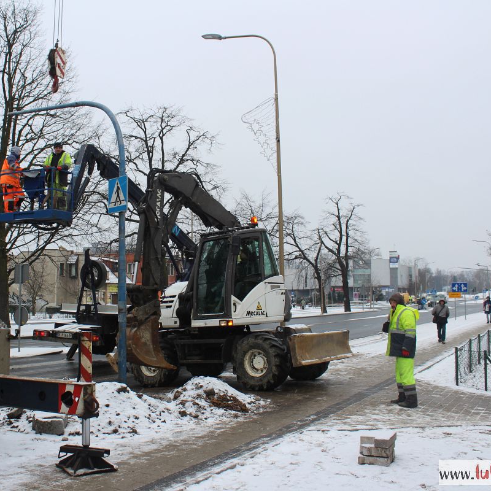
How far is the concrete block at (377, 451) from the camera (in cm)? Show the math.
Edges: (359, 450), (394, 452)
Real size ≈ 33.5 cm
Size in pixels = √((394 - 359)² + (452 - 450)²) = 35 px
Focal length ≈ 580 px
Depth = focal length · real size / size in pixels = 580 · 33.5 / 35 = 555.1 cm
